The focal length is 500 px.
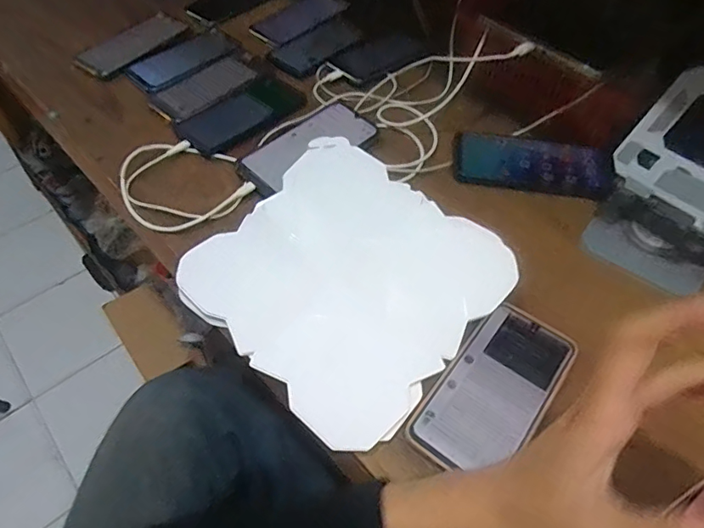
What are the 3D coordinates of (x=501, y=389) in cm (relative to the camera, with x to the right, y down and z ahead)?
(12.5, 10.7, 43.8)

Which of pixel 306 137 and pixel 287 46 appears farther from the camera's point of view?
pixel 287 46

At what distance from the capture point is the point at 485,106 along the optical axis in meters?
0.677

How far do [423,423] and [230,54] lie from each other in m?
0.577

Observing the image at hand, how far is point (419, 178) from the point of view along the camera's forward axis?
1.913ft

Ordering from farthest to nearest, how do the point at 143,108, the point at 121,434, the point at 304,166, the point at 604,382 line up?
the point at 143,108 → the point at 304,166 → the point at 121,434 → the point at 604,382

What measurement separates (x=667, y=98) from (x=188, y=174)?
0.507m

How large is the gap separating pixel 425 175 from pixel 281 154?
0.168 metres

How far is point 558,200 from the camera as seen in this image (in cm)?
59.0

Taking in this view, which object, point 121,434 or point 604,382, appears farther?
point 121,434

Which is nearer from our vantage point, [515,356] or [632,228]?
[515,356]

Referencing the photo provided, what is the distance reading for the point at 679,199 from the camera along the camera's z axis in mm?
505

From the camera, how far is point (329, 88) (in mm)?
679

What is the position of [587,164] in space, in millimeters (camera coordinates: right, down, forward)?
(270, -116, 606)

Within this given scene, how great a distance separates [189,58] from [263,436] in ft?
1.764

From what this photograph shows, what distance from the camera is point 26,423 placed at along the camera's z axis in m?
1.137

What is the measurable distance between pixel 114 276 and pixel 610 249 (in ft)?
4.060

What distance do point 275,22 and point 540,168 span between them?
0.465 meters

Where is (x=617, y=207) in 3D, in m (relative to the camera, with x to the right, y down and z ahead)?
(0.289, -0.062, 0.578)

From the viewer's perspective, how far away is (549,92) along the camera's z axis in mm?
640

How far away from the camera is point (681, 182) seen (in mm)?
504

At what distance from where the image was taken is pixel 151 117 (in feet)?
2.067

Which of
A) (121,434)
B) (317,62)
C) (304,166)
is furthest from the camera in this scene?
(317,62)
